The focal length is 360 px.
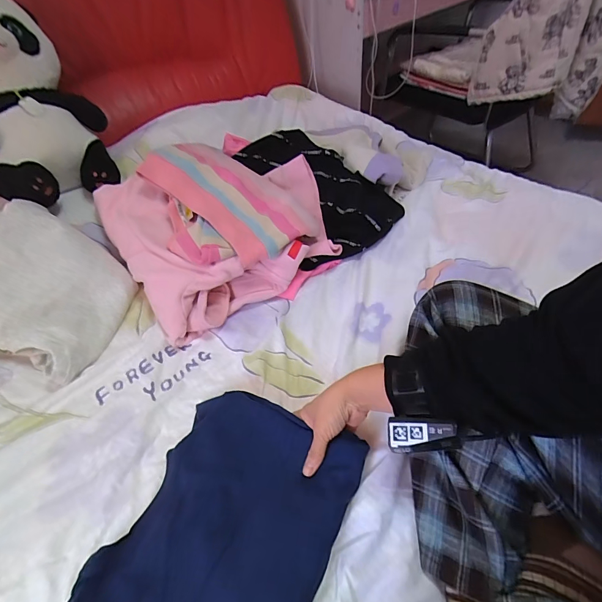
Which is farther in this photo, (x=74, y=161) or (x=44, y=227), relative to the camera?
(x=74, y=161)

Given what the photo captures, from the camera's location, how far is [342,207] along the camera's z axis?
0.733 m

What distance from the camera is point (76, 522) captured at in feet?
1.465

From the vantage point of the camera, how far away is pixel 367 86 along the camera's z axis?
1.359 metres

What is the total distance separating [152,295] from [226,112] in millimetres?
595

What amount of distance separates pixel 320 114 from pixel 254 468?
99.1 cm

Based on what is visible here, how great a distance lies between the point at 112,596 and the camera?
374 millimetres

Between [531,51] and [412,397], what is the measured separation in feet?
3.894

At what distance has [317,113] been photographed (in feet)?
3.520

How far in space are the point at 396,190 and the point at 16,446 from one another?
2.848ft

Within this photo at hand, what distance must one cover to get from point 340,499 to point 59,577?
1.083 feet

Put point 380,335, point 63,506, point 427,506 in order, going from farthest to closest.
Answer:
1. point 380,335
2. point 63,506
3. point 427,506

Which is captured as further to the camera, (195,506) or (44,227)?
(44,227)

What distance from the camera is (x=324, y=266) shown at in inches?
27.96

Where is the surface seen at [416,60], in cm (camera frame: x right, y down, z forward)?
(47.1, -97.8, 147.2)

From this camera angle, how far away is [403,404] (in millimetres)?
388

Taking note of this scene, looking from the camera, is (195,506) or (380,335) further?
(380,335)

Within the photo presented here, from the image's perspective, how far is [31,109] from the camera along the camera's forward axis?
28.96 inches

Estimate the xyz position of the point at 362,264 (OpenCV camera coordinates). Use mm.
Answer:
(118, -70, 698)

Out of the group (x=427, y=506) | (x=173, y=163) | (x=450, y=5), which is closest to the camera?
(x=427, y=506)

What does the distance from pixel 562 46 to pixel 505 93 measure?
0.166 m

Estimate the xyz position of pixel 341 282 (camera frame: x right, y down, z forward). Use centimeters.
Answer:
(7.7, -3.4, 68.3)

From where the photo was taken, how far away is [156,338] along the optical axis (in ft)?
2.044
